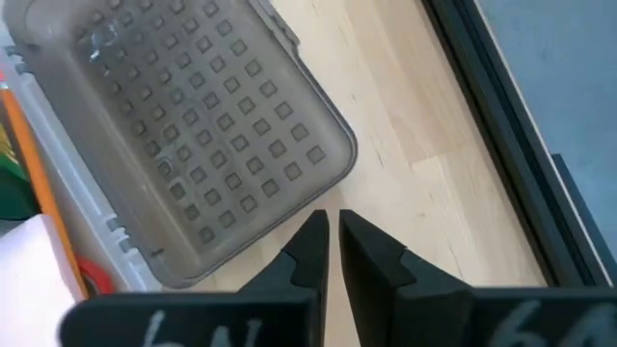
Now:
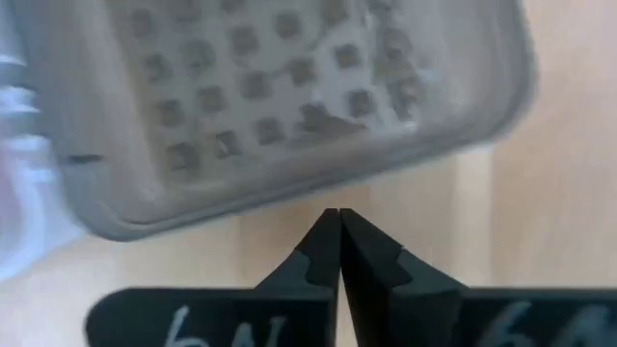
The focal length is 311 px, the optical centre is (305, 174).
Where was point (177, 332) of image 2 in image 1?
on the gripper
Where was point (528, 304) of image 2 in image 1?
on the gripper
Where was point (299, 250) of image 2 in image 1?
on the gripper
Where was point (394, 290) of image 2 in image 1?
on the gripper
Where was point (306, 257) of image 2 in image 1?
on the gripper
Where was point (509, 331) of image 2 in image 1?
on the gripper
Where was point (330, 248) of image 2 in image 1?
on the gripper
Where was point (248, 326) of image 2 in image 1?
on the gripper
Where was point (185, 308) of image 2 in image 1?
on the gripper
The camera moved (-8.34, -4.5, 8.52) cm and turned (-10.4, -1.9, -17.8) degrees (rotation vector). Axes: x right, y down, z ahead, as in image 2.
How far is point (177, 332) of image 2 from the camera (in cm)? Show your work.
In image 1: it moves with the camera, so can't triangulate
Depth ≈ 3.4 cm
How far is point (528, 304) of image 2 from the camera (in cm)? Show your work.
In image 1: it moves with the camera, so can't triangulate
Depth ≈ 3.4 cm
